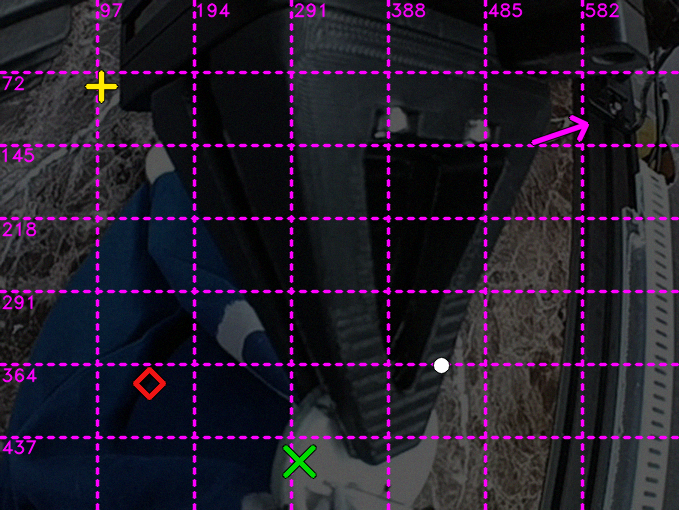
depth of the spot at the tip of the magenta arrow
44.5 centimetres, roughly.
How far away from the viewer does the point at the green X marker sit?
Roughly 9.0 centimetres from the viewpoint.
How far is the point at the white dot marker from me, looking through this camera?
10.2 centimetres.
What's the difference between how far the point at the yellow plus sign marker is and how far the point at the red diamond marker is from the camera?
Around 6.6 centimetres, I think.
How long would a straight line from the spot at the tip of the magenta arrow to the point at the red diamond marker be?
Just about 42.2 centimetres.
